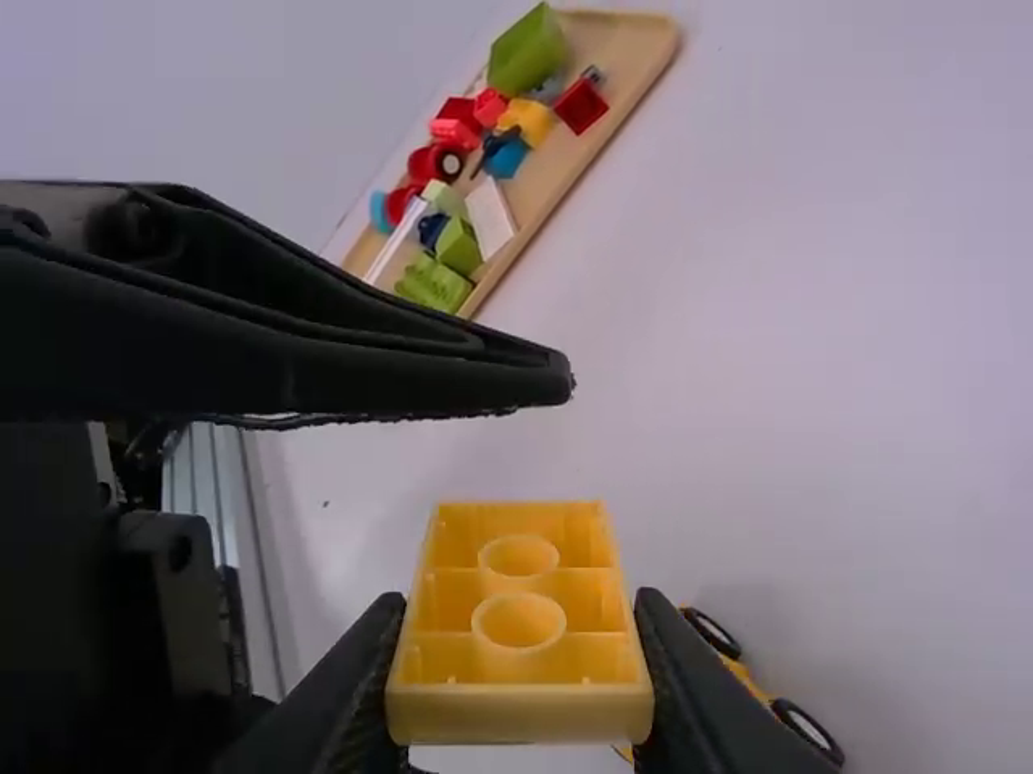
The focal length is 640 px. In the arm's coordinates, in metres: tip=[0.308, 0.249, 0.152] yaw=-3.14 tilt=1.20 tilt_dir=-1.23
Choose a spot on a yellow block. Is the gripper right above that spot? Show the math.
Yellow block: pixel (517, 711)
Spot straight below the gripper: (523, 626)
Gap right in the image ≈ 0.009 m
Gap up in the image ≈ -0.014 m
Image right, in the arm's axes = (cos(yaw), sin(yaw)) = (cos(-3.14), sin(-3.14)) = (-1.000, -0.002)
Image up, in the arm's axes = (-sin(yaw), cos(yaw)) = (0.002, -1.000)
Move = gap right × image right + gap up × image up = 0.009 × (-1.000, -0.002) + (-0.014) × (0.002, -1.000) = (-0.009, 0.014) m
Goal = tip + move = (0.308, 0.249) + (-0.009, 0.014) = (0.299, 0.263) m
Length of the move = √((-0.009)² + 0.014²) = 0.017 m
Lined up (within 0.02 m)? 0.017 < 0.02, so yes
